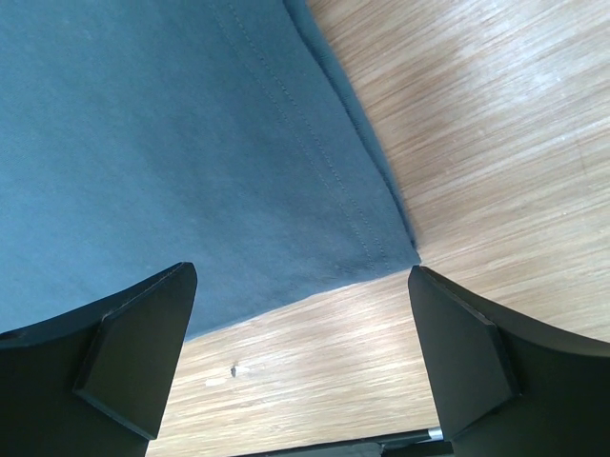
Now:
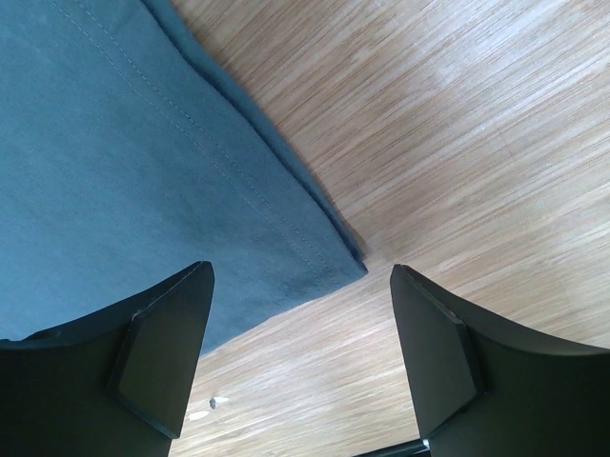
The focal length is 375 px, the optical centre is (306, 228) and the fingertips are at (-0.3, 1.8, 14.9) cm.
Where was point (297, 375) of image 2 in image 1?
[323, 354]
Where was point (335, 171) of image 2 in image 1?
[411, 161]
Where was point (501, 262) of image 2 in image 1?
[548, 268]
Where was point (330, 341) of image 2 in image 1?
[363, 324]
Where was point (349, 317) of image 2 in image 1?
[388, 303]
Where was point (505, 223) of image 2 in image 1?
[561, 232]
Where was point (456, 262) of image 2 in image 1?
[504, 263]
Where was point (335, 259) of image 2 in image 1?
[392, 245]
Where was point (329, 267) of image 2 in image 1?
[385, 253]
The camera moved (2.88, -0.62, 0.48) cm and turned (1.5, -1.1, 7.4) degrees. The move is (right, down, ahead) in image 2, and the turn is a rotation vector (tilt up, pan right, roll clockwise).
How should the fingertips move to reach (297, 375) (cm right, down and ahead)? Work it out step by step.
In image 1: (323, 354)
Lens distortion: small
Without the rotation = (323, 354) rotated by (-1.5, 1.1, -7.4) degrees = (347, 361)
Parallax in x = 347 - 297 = 50 px
Pixels from centre = 347 - 306 = 41 px
Depth = (focal length * move right - pixels from centre * move ahead) / parallax = (375 * 2.88 - 41 * 0.48) / 50 = (1080 - 19.68) / 50 = 1060.32 / 50 = 21.2 cm
Right of the camera = (x - centre x) * depth / focal length = (297 - 306) * 21.2 / 375 = -0.5 cm
Down from the camera = (y - centre y) * depth / focal length = (375 - 228) * 21.2 / 375 = 8.3 cm
Offset = (right, down, depth) - fingertips = (-0.5, 8.3, 21.2) - (-0.3, 1.8, 14.9) = (-0.2, 6.5, 6.3) cm
Between the fingers? no
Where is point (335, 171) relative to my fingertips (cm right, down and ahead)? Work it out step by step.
In image 1: (411, 161)
Lens distortion: small
Without the rotation = (411, 161) rotated by (-1.5, 1.1, -7.4) degrees = (409, 157)
Parallax in x = 409 - 335 = 74 px
Pixels from centre = 409 - 306 = 103 px
Depth = (focal length * move right - pixels from centre * move ahead) / parallax = (375 * 2.88 - 103 * 0.48) / 74 = (1080 - 49.44) / 74 = 1030.56 / 74 = 13.9 cm
Right of the camera = (x - centre x) * depth / focal length = (335 - 306) * 13.9 / 375 = 1.1 cm
Down from the camera = (y - centre y) * depth / focal length = (171 - 228) * 13.9 / 375 = -2.1 cm
Offset = (right, down, depth) - fingertips = (1.1, -2.1, 13.9) - (-0.3, 1.8, 14.9) = (1.4, -3.9, -1.0) cm
Between the fingers? no
